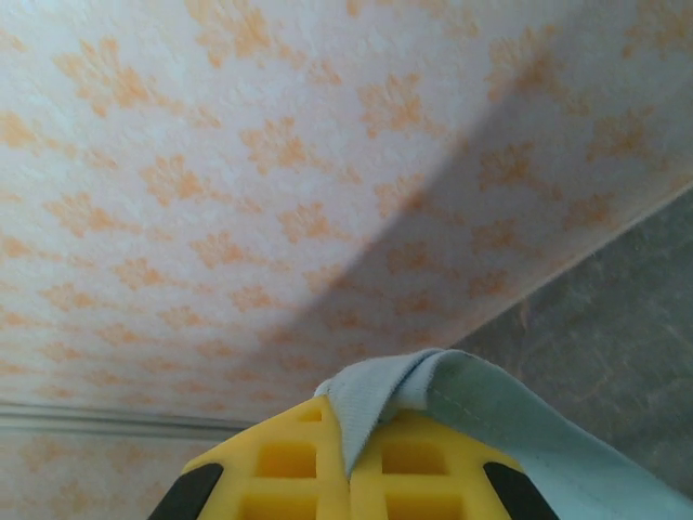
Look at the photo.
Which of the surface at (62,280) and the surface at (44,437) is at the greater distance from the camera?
The surface at (44,437).
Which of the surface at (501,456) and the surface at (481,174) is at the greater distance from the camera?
The surface at (481,174).
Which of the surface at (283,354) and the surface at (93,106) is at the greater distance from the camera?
The surface at (283,354).
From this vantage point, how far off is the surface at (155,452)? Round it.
Approx. 74 centimetres.
